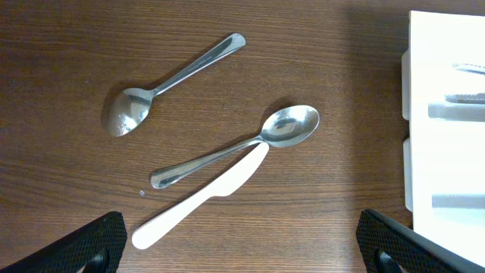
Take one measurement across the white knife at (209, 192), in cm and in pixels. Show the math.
True span: about 17.0 cm
Edges: (133, 245), (266, 154)
Span in pixels = sqrt((266 - 133)^2 + (245 - 154)^2) = 161 px
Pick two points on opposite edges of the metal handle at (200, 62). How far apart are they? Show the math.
True span: about 12.1 cm
Edges: (152, 91), (242, 37)
Span in pixels = sqrt((242 - 152)^2 + (91 - 37)^2) = 105 px
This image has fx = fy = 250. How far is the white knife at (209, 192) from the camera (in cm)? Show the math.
Depth = focal length * true span / span in pixels = 250 * 17.0 / 161 = 26.4 cm
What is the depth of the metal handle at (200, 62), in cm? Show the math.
Depth = focal length * true span / span in pixels = 250 * 12.1 / 105 = 28.8 cm
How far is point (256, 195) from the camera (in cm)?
27.1
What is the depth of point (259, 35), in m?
0.293
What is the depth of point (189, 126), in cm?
27.5
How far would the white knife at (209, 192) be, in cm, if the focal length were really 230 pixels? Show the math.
Depth = focal length * true span / span in pixels = 230 * 17.0 / 161 = 24.3 cm
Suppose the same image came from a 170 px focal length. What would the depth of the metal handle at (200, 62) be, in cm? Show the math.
Depth = focal length * true span / span in pixels = 170 * 12.1 / 105 = 19.6 cm
